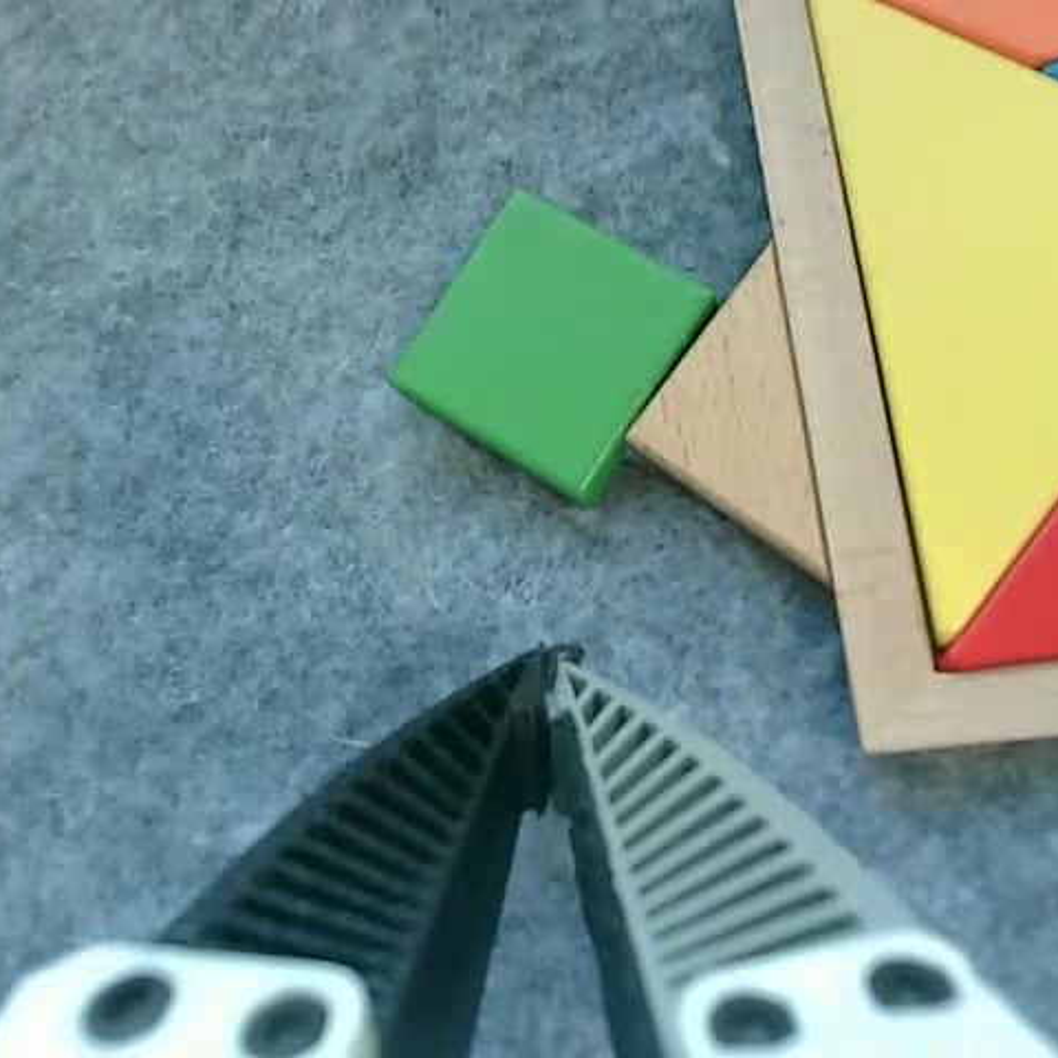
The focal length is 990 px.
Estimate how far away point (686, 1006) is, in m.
0.071
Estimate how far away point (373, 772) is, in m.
0.104
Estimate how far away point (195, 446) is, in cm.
16.6
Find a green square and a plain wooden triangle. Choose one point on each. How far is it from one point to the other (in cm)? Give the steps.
Green square: pixel (554, 342), depth ≈ 14.0 cm
Plain wooden triangle: pixel (739, 419), depth ≈ 13.3 cm
Offset across the image ≈ 2.8 cm
Depth offset = 14.0 - 13.3 = 0.7 cm
Total distance = sqrt(offset across the image^2 + depth offset^2) = sqrt(2.8^2 + 0.7^2) = 2.9 cm
